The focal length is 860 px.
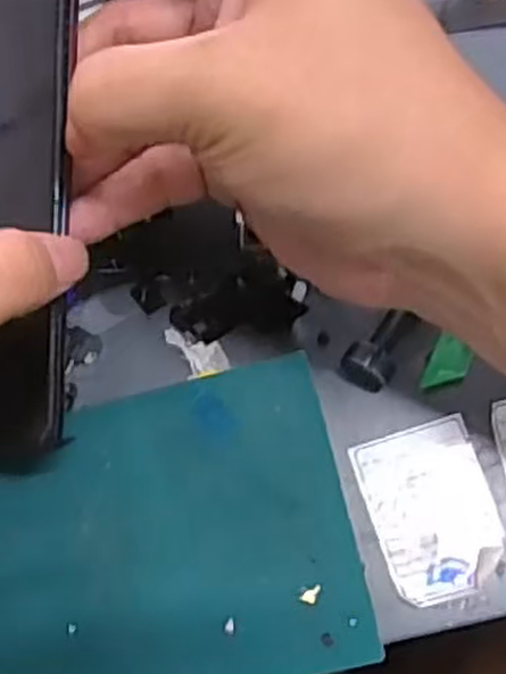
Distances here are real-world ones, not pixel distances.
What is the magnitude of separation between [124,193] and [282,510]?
0.380 feet

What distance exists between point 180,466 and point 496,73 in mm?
182

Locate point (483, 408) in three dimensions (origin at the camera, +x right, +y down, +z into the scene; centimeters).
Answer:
(7.8, 2.7, 31.5)

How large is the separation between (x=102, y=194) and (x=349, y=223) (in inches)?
3.37

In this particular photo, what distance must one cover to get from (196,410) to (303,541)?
0.189 ft

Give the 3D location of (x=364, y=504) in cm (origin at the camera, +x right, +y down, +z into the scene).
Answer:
(3.9, 6.0, 30.6)

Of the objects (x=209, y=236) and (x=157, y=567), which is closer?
(x=157, y=567)

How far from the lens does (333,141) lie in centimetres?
22.7

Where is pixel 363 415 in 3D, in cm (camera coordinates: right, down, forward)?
(3.8, 2.9, 31.5)

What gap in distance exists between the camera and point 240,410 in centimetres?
29.9

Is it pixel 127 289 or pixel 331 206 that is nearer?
pixel 331 206

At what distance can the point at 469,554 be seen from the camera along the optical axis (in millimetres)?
300

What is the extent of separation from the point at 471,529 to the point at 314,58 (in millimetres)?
164

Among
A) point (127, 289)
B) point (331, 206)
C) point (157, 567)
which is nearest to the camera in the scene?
point (331, 206)

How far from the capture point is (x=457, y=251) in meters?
0.235

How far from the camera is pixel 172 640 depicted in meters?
0.278

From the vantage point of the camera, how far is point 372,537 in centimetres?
30.3

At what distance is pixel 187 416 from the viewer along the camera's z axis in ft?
0.978

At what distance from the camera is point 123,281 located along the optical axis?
0.330 meters

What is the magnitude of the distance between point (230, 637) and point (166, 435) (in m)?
0.072

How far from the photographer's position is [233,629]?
27.8cm

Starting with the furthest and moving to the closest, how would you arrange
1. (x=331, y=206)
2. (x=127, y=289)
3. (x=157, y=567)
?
1. (x=127, y=289)
2. (x=157, y=567)
3. (x=331, y=206)
